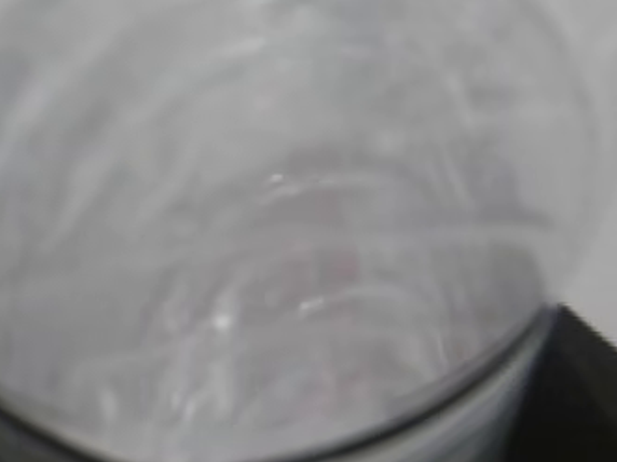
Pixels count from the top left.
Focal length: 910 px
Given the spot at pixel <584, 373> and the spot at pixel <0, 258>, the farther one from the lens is the spot at pixel <0, 258>.
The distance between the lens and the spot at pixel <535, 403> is 9.3 cm.
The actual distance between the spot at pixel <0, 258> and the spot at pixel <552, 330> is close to 15.0 cm.
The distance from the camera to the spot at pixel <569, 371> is 9.1 cm.
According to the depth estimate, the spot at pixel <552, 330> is 9.9 cm from the camera.
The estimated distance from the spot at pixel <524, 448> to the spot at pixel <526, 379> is 0.7 cm.
